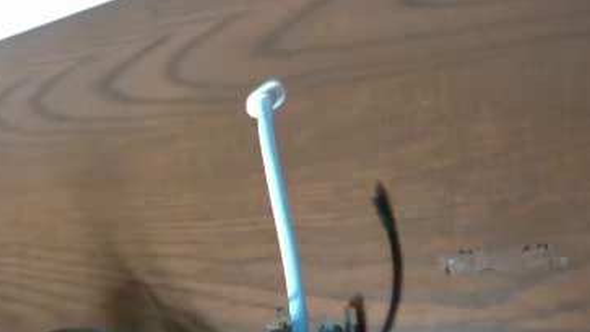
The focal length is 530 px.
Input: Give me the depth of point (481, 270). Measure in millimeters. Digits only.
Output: 358
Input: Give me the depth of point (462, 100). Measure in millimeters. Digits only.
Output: 391
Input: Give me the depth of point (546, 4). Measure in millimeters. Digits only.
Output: 379
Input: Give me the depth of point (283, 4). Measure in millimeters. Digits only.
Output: 486
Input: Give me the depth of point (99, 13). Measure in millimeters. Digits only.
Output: 604
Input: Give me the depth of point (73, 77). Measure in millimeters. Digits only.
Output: 600
